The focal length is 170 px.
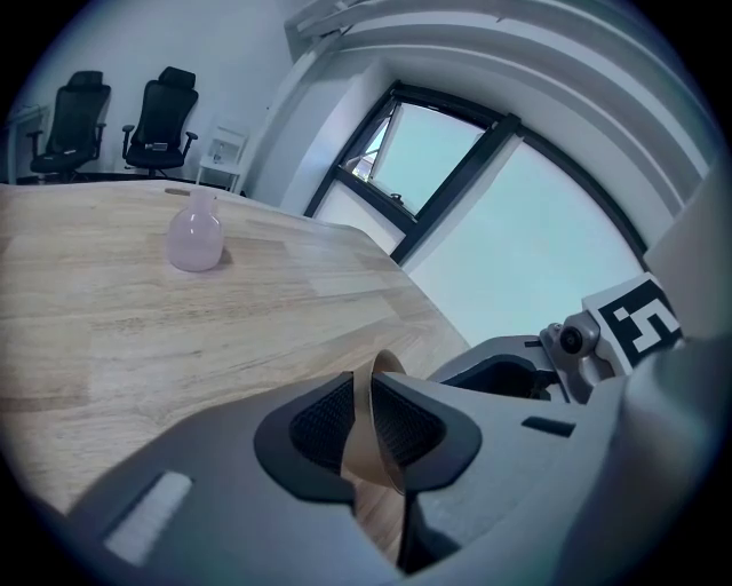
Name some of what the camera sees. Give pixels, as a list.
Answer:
- vase (196, 232)

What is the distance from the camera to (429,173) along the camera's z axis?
3.432ft

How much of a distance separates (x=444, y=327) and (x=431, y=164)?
3.693 ft

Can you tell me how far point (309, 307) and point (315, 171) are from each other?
1389 millimetres

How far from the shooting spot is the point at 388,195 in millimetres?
1357

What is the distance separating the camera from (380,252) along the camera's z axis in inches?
28.71

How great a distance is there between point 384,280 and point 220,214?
17.79 inches

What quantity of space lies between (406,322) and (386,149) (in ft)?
5.120

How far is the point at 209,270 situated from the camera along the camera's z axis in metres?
0.184

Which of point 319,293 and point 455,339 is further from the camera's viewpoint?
point 455,339

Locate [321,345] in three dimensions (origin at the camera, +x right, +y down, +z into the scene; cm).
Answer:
(-5.7, 7.5, 22.0)

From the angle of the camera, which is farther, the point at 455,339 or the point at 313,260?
the point at 455,339

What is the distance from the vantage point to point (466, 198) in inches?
32.66

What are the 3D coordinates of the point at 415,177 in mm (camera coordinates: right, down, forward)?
(379, -832, 1138)

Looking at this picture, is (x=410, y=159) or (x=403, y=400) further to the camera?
(x=410, y=159)

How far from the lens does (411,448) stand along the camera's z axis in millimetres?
65

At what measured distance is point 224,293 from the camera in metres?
0.180

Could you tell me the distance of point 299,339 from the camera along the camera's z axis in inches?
8.08
